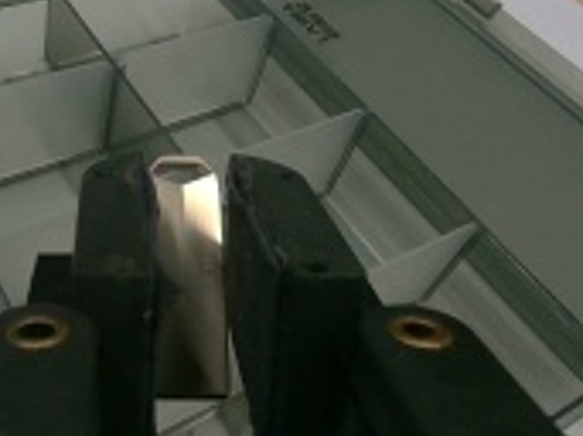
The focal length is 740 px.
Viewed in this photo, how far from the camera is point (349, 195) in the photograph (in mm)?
266

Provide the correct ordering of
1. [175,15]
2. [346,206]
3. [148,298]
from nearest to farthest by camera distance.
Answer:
[148,298] → [346,206] → [175,15]

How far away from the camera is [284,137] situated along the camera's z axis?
221 mm

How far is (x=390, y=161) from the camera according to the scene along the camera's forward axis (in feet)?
0.788

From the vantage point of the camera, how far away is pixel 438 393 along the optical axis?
66 mm

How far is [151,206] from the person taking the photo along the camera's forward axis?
9.1 cm

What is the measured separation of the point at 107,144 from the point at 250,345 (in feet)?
0.579

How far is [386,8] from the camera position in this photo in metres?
0.347

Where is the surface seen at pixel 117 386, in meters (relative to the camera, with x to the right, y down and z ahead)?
(-0.018, 0.017, 0.074)

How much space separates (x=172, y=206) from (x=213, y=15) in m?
0.209

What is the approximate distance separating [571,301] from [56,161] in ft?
0.576

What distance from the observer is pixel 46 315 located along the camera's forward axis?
0.224 ft

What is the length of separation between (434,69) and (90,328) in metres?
0.284

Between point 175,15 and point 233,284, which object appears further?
point 175,15

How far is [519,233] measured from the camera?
284 millimetres

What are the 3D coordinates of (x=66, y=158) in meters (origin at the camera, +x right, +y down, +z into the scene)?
(-0.075, -0.020, 0.241)

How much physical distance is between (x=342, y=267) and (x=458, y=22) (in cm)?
30.6

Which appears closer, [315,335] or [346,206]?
[315,335]

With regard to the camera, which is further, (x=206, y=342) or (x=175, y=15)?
(x=175, y=15)

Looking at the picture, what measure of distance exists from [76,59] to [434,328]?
200mm

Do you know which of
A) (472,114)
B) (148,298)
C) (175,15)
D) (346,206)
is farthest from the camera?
(472,114)

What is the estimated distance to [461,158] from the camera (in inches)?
11.87

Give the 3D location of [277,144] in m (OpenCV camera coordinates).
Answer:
(-0.005, -0.022, 0.222)
